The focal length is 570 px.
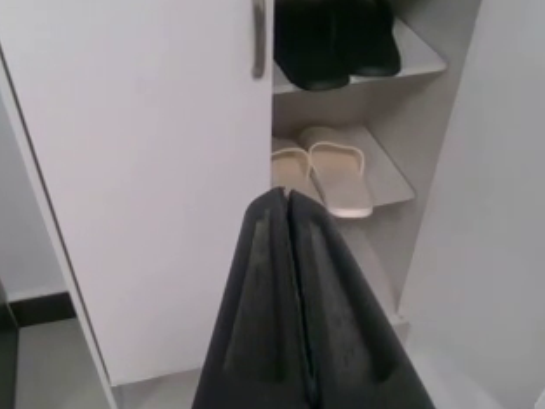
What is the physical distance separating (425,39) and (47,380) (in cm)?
88.0

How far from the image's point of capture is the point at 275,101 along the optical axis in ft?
3.210

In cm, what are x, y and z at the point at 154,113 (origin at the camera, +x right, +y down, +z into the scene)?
(-12.7, -9.6, 61.0)

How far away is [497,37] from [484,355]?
1.683ft

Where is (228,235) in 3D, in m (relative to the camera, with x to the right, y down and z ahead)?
(-0.059, 0.041, 0.753)

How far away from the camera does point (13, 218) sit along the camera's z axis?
39.10 inches

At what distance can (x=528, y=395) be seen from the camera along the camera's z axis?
2.976ft

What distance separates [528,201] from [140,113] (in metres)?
0.489

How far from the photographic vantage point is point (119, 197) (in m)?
0.665

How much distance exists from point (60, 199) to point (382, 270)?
63.2 cm

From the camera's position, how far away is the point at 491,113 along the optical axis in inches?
28.52

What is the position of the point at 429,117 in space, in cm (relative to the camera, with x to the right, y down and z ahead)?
(21.7, -12.1, 82.7)

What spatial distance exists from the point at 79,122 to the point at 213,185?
176mm

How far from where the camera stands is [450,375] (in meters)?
1.069

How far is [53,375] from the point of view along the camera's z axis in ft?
3.489

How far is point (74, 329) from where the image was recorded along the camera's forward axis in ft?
3.727

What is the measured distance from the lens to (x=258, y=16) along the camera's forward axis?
0.569 m

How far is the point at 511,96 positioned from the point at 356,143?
341mm

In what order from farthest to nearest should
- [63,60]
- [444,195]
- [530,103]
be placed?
[444,195] > [530,103] > [63,60]

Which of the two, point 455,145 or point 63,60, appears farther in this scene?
point 455,145

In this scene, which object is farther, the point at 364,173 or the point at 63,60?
the point at 364,173

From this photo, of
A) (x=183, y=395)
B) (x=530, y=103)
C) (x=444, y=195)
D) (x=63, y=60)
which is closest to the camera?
(x=63, y=60)
